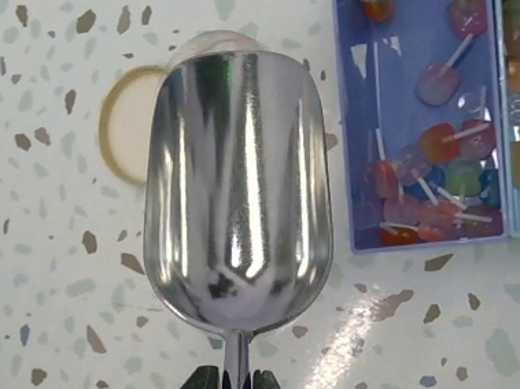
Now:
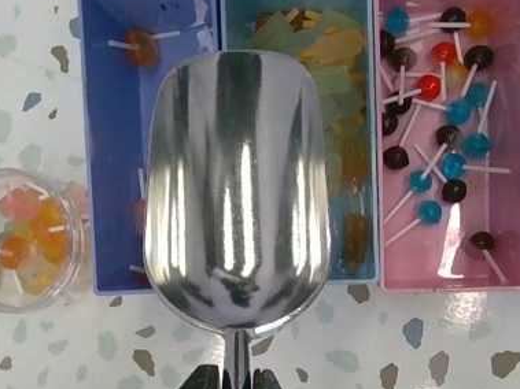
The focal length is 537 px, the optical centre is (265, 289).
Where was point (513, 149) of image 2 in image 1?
out of view
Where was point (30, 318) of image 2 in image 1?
hidden
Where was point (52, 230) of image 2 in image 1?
hidden
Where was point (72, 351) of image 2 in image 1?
hidden
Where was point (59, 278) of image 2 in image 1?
hidden
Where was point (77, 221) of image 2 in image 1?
hidden
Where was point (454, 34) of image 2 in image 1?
out of view
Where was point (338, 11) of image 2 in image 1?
out of view
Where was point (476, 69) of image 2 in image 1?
out of view
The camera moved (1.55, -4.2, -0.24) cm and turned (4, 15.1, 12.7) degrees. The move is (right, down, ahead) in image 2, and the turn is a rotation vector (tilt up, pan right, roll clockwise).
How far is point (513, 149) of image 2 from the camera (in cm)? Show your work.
Same point in image 1: out of view, so can't triangulate
Depth ≈ 27.3 cm
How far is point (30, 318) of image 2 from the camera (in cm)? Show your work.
Same point in image 1: hidden, so can't triangulate
Depth ≈ 36.3 cm
